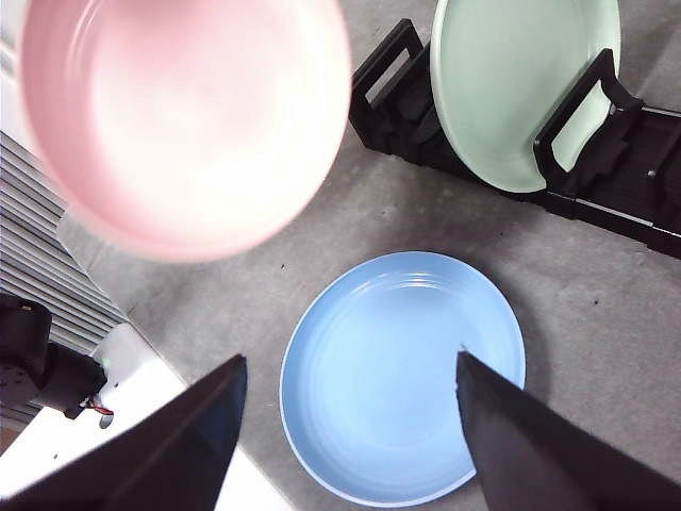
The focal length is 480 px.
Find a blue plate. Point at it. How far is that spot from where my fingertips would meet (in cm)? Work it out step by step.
Where the fingertips would meet: at (352, 369), depth: about 12.3 cm
Blue plate: at (399, 373), depth: about 38.2 cm
Forward = object depth - fingertip depth = 38.2 - 12.3 = 25.9 cm
Right of the fingertips: about 3.9 cm
Down from the fingertips: about 6.5 cm
Straight-line distance = sqrt(forward^2 + right^2 + down^2) = sqrt(25.9^2 + 3.9^2 + 6.5^2) = 27.0 cm
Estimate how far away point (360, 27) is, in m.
0.701
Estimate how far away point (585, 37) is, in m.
0.400
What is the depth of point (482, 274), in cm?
40.5
